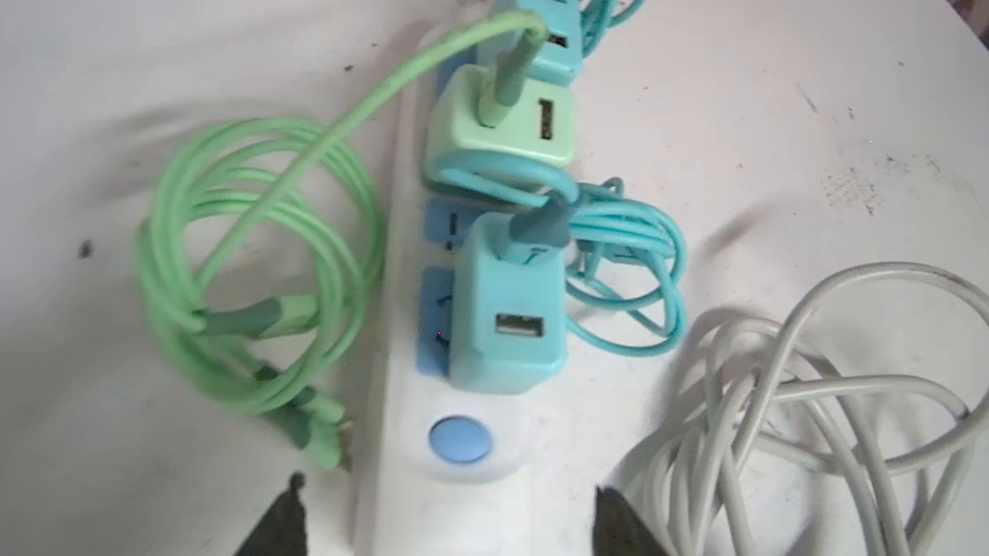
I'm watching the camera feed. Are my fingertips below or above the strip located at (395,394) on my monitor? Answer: below
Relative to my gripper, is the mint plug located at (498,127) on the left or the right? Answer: right
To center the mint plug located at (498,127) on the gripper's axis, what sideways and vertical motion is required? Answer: 0.016 m right, 0.036 m up
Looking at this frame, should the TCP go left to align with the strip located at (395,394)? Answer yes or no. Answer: yes
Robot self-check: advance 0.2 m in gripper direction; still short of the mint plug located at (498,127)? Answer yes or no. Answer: no
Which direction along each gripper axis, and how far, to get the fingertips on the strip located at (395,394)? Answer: 0.015 m left, 0.031 m down, 0.058 m forward
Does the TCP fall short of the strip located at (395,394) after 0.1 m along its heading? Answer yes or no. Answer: no
